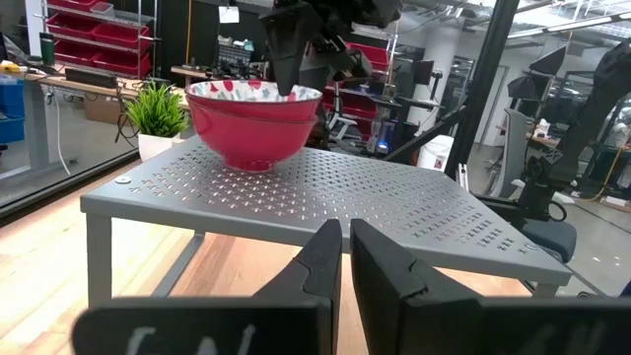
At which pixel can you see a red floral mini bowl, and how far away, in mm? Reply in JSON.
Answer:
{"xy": [253, 122], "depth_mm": 238}

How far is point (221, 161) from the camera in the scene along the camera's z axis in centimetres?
29.6

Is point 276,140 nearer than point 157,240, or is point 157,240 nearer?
point 276,140

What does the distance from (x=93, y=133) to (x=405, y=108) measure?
3323mm

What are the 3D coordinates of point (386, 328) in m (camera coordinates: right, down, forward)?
(0.015, 0.032, 0.069)

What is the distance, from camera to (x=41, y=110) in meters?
2.318

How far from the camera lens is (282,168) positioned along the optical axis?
1.022 feet

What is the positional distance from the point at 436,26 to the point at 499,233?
13.453 feet

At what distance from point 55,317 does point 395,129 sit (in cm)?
348.5

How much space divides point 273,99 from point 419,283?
0.961ft

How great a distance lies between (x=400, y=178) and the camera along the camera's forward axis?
35.5 cm

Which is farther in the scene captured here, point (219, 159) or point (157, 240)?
point (157, 240)

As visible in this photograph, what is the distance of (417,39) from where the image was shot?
12.182ft

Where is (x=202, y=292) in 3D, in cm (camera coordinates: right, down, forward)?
(-12.7, 12.3, 35.0)

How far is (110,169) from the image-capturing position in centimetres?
62.0

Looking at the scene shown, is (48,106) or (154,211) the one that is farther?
(48,106)

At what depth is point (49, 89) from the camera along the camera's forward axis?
7.824 feet

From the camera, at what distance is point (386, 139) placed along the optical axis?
11.734 ft
